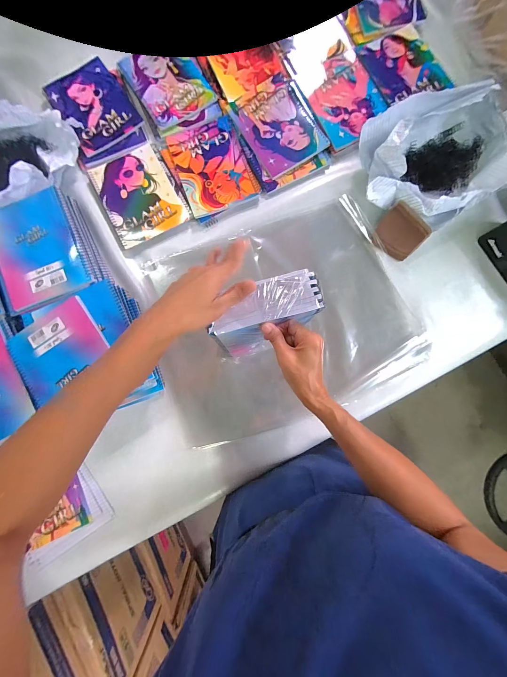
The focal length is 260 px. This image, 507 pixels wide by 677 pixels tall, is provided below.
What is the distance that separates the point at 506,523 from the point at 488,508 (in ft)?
0.262

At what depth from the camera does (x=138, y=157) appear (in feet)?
1.873

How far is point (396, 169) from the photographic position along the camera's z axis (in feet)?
1.680

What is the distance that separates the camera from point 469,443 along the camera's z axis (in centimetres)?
135.4

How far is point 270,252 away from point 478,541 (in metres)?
0.527

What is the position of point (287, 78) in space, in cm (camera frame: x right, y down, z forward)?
(7.6, -57.9, 58.4)

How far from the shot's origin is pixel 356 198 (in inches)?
21.89

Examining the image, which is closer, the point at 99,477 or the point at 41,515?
the point at 41,515

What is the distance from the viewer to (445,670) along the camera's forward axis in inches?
5.57

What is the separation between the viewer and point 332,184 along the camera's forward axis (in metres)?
0.564

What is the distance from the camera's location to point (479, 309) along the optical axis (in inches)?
21.31

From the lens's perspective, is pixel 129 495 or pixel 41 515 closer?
pixel 41 515

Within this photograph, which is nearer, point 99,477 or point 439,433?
point 99,477

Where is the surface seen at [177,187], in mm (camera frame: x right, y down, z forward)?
(-164, -325, 561)

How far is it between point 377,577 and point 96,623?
2.467ft

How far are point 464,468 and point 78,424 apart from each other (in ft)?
5.767

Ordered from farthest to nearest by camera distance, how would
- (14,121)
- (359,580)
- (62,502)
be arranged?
1. (14,121)
2. (62,502)
3. (359,580)

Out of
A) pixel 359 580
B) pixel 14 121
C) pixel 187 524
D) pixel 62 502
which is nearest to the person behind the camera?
pixel 359 580

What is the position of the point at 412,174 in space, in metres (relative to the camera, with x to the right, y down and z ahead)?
(0.348, -0.359, 0.573)

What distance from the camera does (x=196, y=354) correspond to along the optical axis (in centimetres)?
53.3

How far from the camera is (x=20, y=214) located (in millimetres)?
490

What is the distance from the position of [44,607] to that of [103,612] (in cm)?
15.7

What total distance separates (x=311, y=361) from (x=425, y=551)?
196 mm
